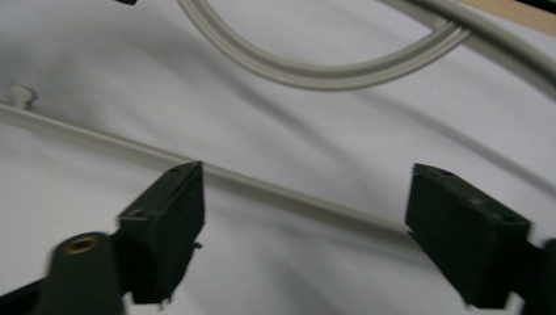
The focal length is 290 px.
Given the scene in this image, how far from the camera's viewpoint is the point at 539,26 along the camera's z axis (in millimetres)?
293

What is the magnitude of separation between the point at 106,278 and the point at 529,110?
0.268 meters

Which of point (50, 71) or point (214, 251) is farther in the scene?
point (50, 71)

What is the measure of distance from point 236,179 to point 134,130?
0.247 feet

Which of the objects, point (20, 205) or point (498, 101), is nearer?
point (20, 205)

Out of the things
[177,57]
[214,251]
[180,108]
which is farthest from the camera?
[177,57]

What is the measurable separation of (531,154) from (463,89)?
6.2 centimetres

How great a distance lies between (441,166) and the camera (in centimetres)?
17.6

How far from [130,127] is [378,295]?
6.77 inches

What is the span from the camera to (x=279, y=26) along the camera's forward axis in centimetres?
24.8

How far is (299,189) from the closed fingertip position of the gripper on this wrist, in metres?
0.052

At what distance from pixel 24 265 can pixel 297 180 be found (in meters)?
0.141

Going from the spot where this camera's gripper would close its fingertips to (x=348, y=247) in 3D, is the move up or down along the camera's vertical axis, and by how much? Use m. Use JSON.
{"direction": "down", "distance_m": 0.040}

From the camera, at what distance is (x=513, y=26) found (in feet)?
0.868

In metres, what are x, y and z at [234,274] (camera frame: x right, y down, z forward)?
(-0.021, 0.057, 0.137)

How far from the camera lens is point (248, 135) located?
0.183 meters

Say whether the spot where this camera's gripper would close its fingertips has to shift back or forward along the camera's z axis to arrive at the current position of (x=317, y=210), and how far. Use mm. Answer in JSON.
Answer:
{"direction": "forward", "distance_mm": 44}

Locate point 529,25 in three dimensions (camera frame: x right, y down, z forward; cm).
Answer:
(26.1, -13.7, 29.5)

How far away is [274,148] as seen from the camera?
178mm

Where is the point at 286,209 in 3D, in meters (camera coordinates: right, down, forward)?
(0.005, 0.029, 0.156)

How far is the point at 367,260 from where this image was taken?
14.3 cm

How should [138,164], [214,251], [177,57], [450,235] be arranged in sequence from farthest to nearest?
[177,57]
[138,164]
[214,251]
[450,235]

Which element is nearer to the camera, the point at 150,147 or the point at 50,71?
the point at 150,147

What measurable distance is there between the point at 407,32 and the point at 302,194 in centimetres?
18.9

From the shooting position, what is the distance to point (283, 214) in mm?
155

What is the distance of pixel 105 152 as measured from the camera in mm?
171

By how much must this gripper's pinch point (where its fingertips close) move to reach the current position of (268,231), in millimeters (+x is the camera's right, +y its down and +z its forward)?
(-14, 32, 37)
